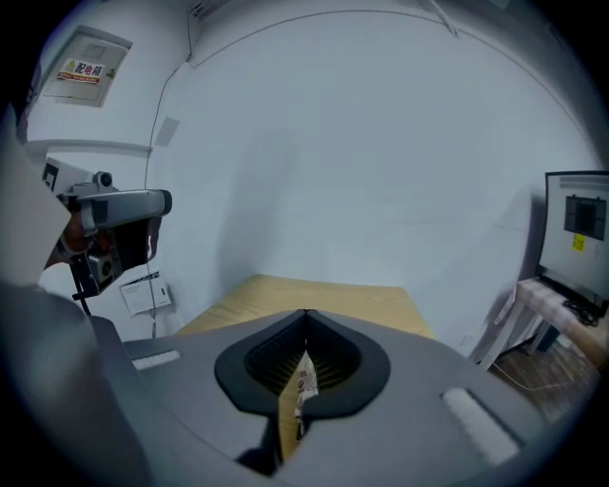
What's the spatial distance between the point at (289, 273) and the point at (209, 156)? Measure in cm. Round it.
about 67 cm
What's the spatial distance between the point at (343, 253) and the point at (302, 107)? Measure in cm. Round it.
about 57 cm
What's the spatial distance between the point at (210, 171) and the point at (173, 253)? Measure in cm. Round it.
about 63 cm
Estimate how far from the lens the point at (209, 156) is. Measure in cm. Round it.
about 56 cm
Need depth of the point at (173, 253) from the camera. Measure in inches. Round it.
about 30 in
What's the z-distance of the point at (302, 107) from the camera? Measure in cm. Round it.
about 42 cm
